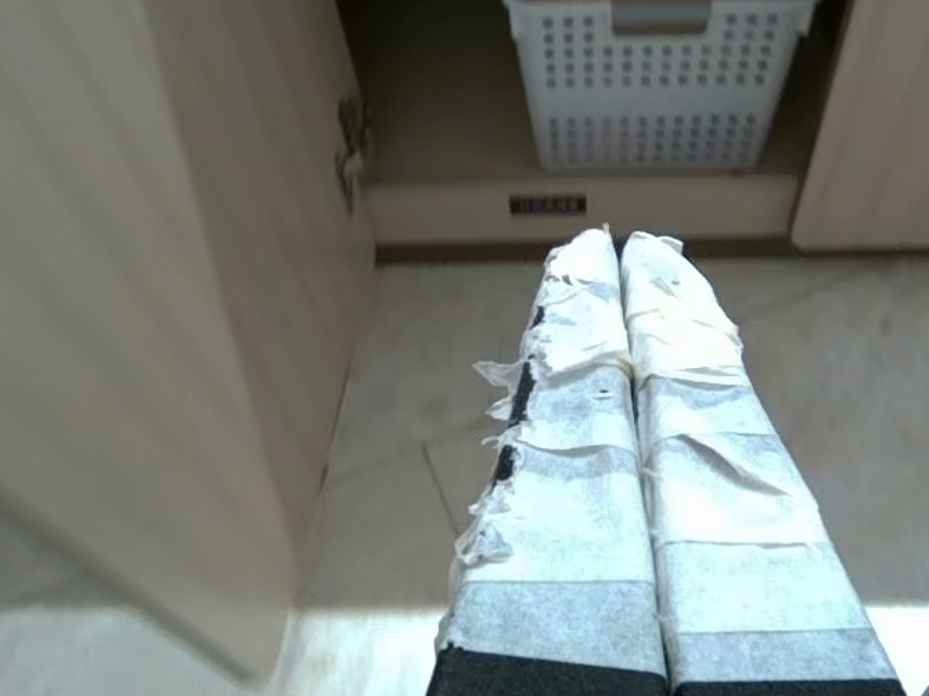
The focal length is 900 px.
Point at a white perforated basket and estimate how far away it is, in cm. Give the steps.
Position in the image: (655, 96)
Opposite edges: (523, 76), (813, 11)
Size in the image = sqrt((813 - 523)^2 + (76 - 11)^2) = 297 px
Actual size: about 24.6 cm
Distance = focal length * actual size / size in the image = 900 * 24.6 / 297 = 74.5 cm
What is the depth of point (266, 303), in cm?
61.9
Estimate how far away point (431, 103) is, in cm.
93.8
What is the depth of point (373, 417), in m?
0.831
